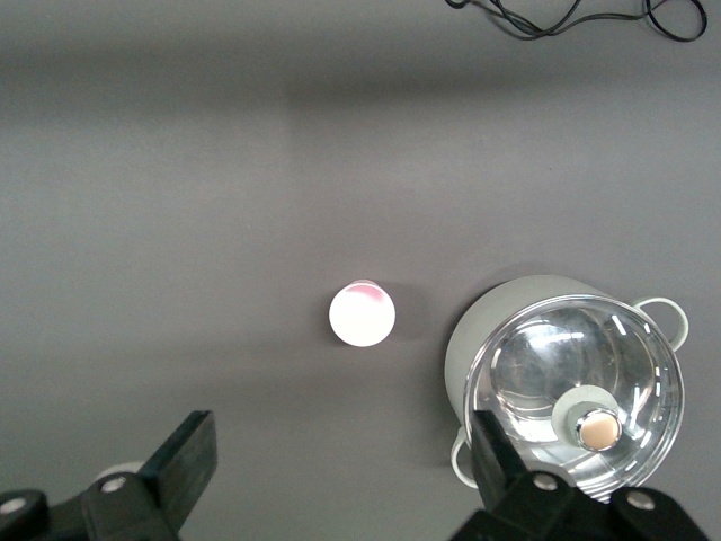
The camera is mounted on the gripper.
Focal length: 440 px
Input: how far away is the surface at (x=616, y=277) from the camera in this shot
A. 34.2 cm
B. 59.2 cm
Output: B.
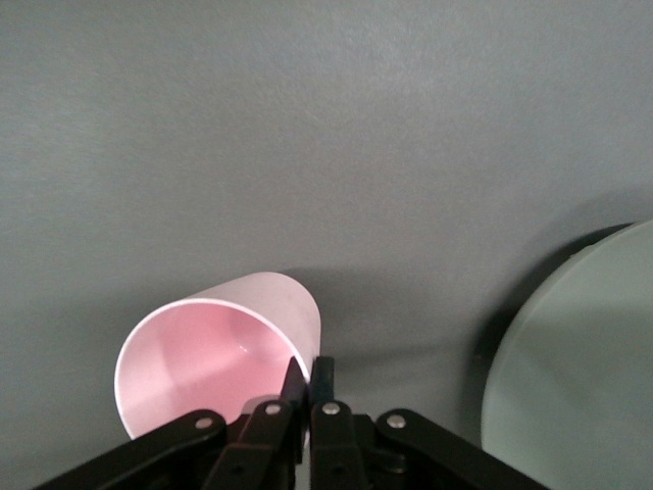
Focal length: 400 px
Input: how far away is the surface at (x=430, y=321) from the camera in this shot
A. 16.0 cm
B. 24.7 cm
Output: B.
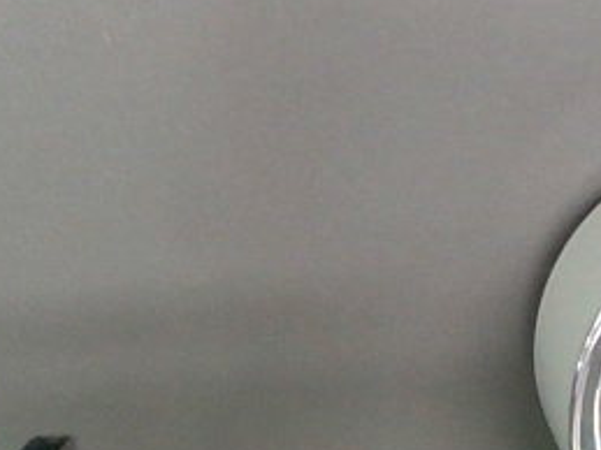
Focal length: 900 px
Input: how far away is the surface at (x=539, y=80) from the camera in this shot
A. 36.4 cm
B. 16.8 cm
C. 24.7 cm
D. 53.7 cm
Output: D.
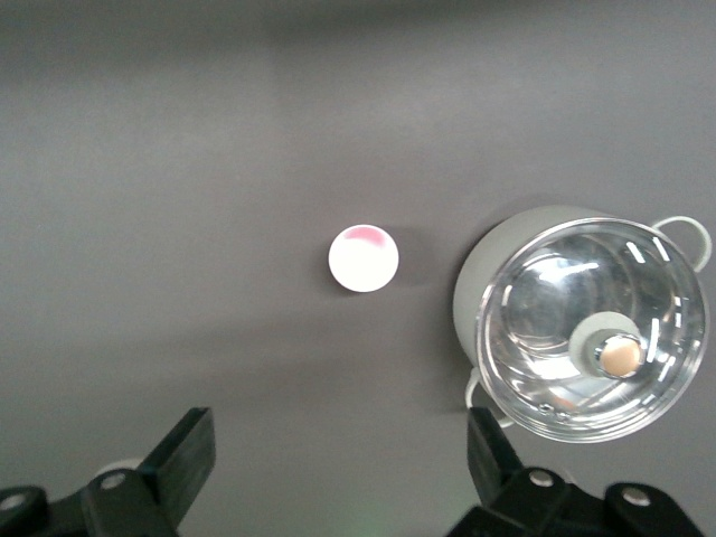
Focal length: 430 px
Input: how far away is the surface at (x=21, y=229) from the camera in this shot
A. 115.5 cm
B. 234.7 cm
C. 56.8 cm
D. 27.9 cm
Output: C.
